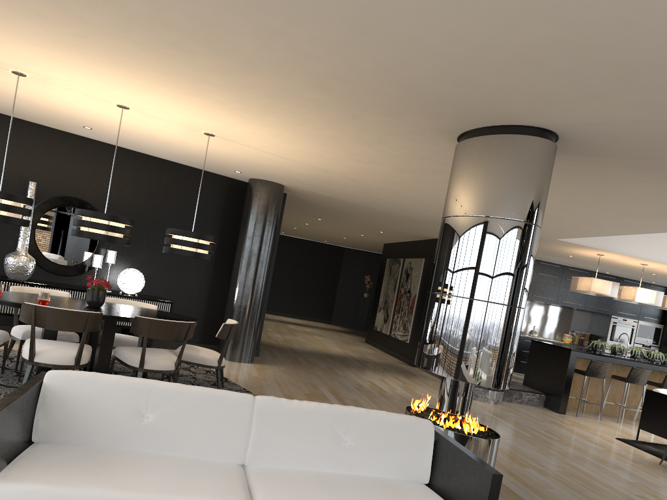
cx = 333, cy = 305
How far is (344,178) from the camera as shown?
7.21 meters

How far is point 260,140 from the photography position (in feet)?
19.6

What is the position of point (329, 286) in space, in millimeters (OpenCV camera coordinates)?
(-147, -657, 19927)

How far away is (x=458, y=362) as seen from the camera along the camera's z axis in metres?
4.13

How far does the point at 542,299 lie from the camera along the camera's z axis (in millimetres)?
12550

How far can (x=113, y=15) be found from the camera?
3398 millimetres

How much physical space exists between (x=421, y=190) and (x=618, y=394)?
5.88 metres

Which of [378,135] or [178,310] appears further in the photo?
[178,310]

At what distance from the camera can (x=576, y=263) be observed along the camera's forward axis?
1189 cm

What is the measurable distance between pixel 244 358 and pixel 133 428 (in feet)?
19.6

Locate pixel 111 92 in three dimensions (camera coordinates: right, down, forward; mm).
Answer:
(-1974, -1897, 5119)

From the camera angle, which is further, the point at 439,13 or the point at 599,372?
the point at 599,372

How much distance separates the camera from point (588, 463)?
20.3 feet

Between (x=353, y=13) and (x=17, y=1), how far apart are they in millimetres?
2125

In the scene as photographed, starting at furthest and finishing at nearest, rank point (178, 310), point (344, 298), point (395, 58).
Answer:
point (344, 298) > point (178, 310) > point (395, 58)

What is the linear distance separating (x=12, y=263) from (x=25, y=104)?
187 cm

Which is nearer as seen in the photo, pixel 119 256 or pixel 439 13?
pixel 439 13

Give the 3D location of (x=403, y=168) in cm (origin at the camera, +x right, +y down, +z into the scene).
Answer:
(74, -143, 605)

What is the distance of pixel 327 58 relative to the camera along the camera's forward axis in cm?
345

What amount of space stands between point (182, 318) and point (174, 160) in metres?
3.14

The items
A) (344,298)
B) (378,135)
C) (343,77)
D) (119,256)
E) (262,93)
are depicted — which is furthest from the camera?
(344,298)

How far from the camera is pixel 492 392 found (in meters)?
9.08

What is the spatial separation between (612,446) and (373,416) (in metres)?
5.75
